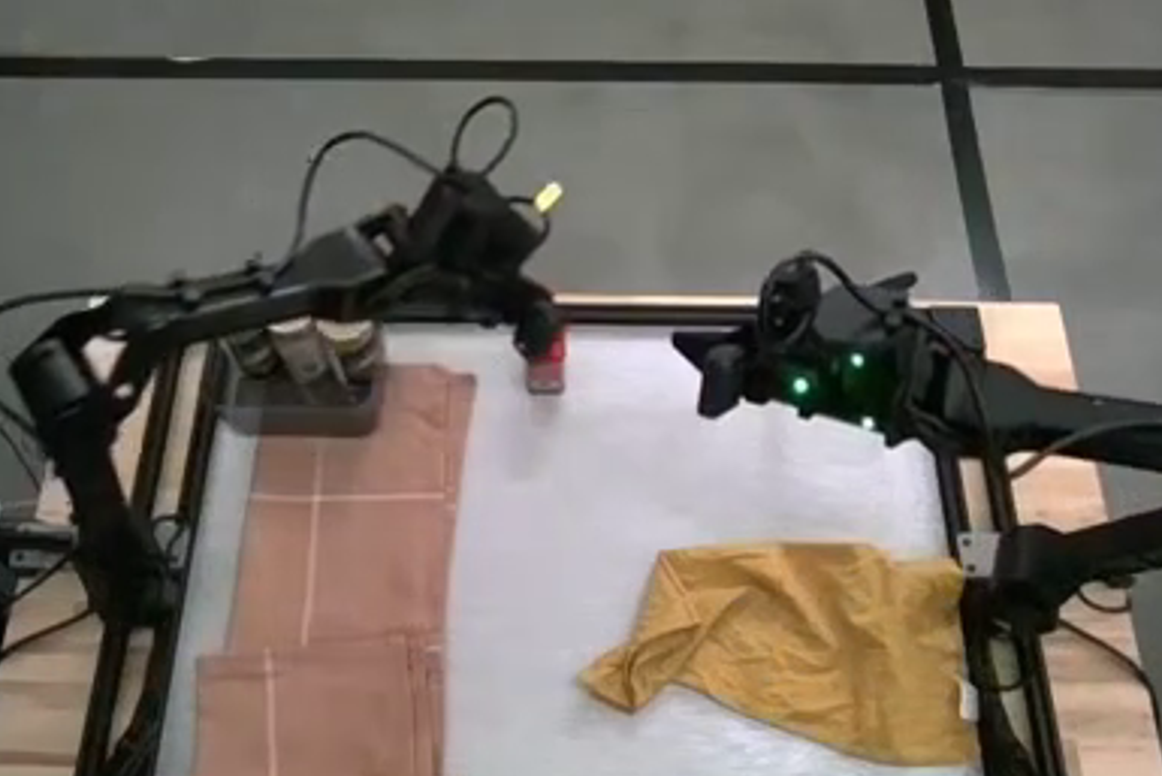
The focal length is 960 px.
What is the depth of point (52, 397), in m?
0.697
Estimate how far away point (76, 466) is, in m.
0.770
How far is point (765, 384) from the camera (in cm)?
80.3
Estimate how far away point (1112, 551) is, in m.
0.827
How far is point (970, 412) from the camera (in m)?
0.719
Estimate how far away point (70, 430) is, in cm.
69.9
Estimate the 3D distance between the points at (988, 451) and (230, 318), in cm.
59.0
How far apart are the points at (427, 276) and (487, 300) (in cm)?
10.0
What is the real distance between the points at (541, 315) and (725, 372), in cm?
21.0
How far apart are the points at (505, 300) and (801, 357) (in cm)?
29.2
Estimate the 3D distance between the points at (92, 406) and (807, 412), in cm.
55.2
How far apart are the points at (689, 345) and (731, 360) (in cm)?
10.4
